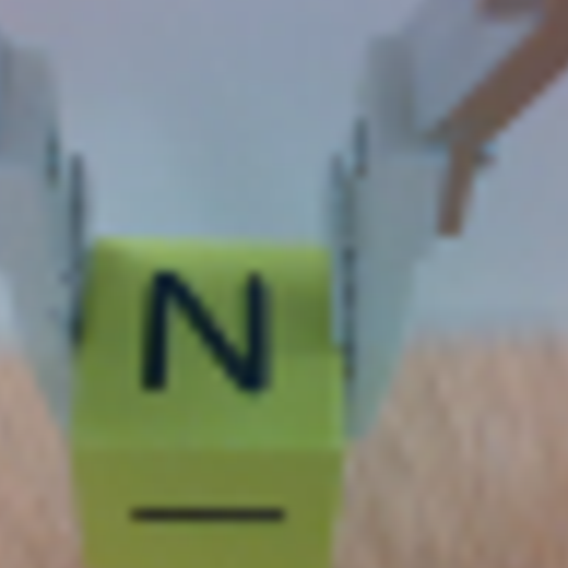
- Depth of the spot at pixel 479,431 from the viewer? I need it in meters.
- It's roughly 0.203 meters from the lens.
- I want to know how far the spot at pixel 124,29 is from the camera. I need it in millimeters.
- Estimated at 209 millimeters.
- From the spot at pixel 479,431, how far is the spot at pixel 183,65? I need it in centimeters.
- Somewhere around 7.9 centimeters.
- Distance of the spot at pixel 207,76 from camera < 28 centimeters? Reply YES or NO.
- YES.
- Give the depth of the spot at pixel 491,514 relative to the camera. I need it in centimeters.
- Maybe 19.7 centimeters.
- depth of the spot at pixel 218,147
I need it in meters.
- The spot at pixel 218,147 sits about 0.223 meters away.
